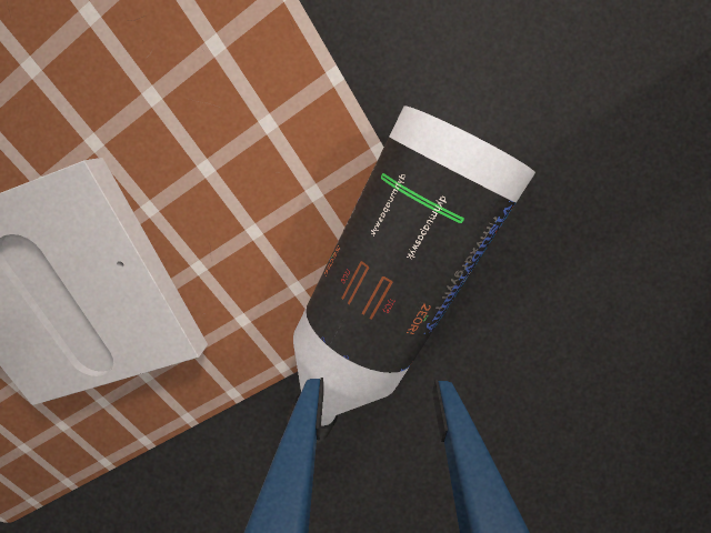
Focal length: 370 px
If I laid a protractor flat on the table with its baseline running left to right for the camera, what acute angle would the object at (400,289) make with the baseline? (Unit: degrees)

roughly 64 deg

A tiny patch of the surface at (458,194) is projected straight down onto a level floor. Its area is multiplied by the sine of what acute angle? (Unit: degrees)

roughly 88 deg

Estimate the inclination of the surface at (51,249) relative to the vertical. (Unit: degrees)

roughly 90 deg

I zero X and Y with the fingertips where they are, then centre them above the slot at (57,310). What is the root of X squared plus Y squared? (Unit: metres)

roughly 0.203 m

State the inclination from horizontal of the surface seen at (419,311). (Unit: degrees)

roughly 21 deg

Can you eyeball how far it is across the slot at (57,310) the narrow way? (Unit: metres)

roughly 0.031 m

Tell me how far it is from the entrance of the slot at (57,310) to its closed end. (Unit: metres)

roughly 0.005 m

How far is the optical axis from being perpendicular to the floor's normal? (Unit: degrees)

roughly 68 deg

